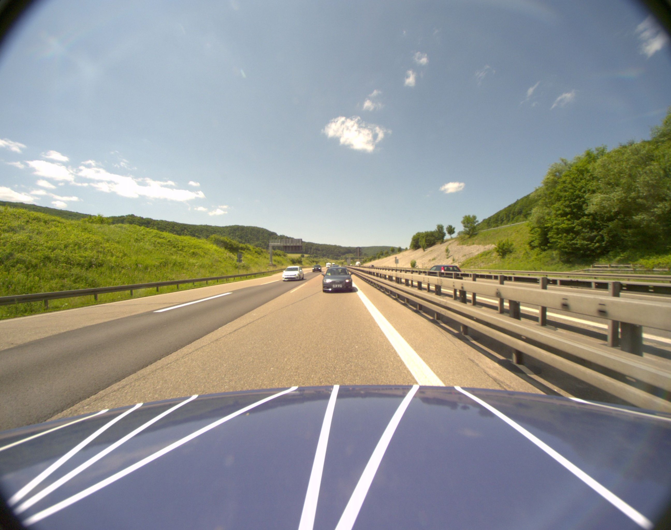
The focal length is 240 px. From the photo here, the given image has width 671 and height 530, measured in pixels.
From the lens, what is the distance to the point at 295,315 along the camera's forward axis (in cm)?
790

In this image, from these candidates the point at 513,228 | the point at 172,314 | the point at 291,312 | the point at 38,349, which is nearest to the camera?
the point at 38,349

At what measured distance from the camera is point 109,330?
6.69 meters

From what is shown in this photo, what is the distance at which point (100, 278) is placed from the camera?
15.7 metres

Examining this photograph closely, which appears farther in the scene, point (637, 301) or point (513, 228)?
point (513, 228)

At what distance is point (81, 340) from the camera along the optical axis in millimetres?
5834

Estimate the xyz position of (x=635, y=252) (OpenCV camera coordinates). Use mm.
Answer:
(24135, -1215, 19067)

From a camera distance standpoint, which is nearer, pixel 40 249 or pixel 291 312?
pixel 291 312

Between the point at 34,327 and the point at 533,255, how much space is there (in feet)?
139

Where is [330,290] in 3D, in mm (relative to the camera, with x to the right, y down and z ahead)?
(-353, 1210, 12655)

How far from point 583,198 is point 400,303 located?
24.8 metres

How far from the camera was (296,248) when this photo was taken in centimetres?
6673

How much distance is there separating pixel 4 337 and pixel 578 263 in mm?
36601

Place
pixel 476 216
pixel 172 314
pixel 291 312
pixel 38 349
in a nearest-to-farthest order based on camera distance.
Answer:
pixel 38 349 < pixel 291 312 < pixel 172 314 < pixel 476 216

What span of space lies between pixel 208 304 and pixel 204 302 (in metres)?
0.63

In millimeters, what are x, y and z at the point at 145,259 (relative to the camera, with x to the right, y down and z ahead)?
(-17504, -729, 21575)

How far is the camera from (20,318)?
28.2 feet

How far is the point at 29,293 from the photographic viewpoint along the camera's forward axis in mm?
11593

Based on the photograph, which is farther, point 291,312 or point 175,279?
point 175,279

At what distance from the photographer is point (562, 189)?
23.8 metres

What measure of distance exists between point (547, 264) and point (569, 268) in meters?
3.71

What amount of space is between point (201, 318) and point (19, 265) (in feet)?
44.0

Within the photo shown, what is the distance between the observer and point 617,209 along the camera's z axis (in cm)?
1774
